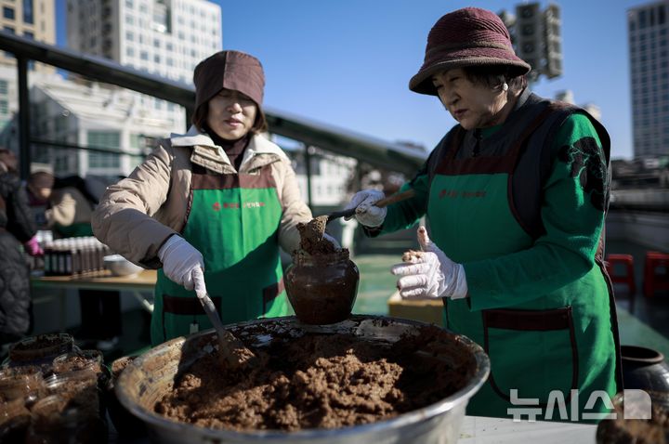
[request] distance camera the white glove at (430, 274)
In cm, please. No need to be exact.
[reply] Roughly 133 cm.
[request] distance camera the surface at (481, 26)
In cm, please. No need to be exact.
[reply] Roughly 150 cm.
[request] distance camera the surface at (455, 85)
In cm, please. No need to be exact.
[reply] Roughly 154 cm.
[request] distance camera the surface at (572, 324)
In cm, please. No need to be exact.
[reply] Roughly 147 cm.
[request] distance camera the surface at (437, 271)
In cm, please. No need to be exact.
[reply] Roughly 134 cm.
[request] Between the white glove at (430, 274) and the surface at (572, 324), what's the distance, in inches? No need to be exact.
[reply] approx 17 in
